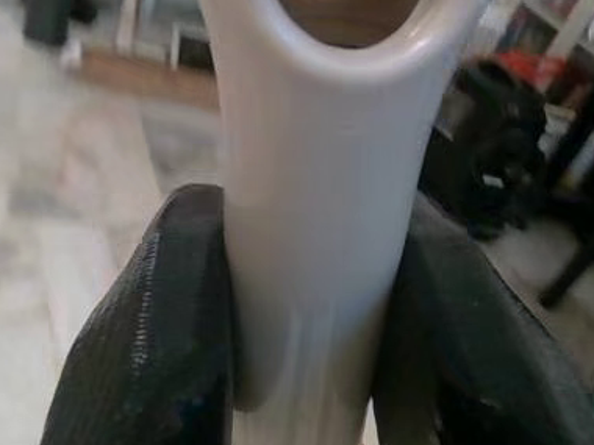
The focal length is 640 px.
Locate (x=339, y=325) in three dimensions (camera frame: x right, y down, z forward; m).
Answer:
(0.005, 0.012, 0.074)

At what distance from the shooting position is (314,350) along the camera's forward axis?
7.6 cm

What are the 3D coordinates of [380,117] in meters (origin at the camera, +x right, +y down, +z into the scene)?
(0.008, -0.010, 0.063)

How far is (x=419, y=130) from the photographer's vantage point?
0.072 m

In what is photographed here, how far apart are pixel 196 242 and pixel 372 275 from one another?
20 millimetres

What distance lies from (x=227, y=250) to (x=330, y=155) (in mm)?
19

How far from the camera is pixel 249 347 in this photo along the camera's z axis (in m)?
0.077

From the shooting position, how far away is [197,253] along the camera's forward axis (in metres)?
0.071

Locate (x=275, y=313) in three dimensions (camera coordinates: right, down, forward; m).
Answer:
(-0.002, 0.010, 0.072)

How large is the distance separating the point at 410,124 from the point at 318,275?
0.062ft

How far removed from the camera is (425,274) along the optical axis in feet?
0.242

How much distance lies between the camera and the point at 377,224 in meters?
0.068

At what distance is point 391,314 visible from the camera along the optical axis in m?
0.079

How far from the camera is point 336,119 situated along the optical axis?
2.35 inches

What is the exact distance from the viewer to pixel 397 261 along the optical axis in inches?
2.97
